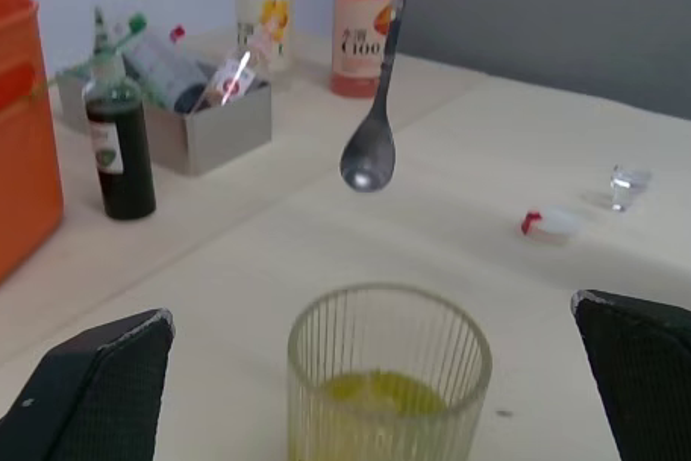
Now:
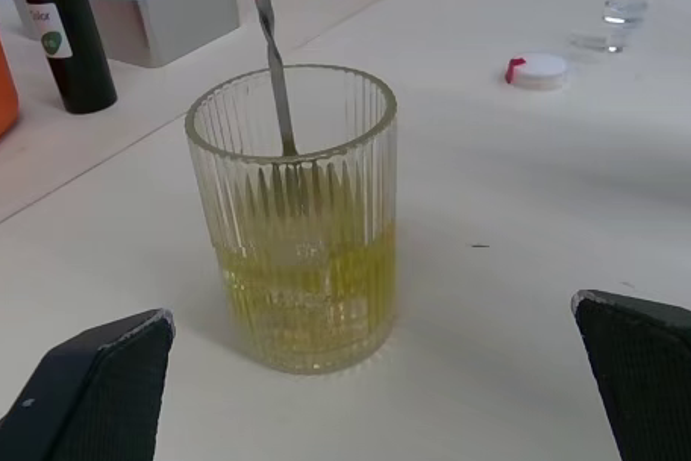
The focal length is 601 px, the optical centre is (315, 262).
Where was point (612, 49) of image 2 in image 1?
[617, 207]
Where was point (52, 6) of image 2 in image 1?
[112, 126]
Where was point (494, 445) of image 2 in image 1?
out of view
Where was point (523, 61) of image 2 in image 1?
[539, 217]
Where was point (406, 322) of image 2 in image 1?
out of view
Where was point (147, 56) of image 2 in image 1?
[186, 164]
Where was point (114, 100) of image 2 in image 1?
[153, 209]
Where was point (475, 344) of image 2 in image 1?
out of view
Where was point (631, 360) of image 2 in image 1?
on the gripper
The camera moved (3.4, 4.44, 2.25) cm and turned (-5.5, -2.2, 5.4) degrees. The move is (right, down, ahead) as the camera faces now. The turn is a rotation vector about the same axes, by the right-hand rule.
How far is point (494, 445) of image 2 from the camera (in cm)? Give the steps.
In image 1: out of view, so can't triangulate
Depth ≈ 19.7 cm
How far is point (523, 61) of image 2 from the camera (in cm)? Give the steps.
In image 1: (539, 217)
Lens distortion: small
Without the rotation = (539, 217) rotated by (5.5, 2.2, -5.4) degrees = (561, 135)
Disparity in y = 135 − 61 = 74 px
Pixels from centre = 135 − 262 = -127 px
Depth = (focal length × move down − pixels from centre × move ahead) / disparity = (601 × 4.44 − (-127) × 2.25) / 74 = (2668.44 − (-285.75)) / 74 = 2954.19 / 74 = 39.9 cm
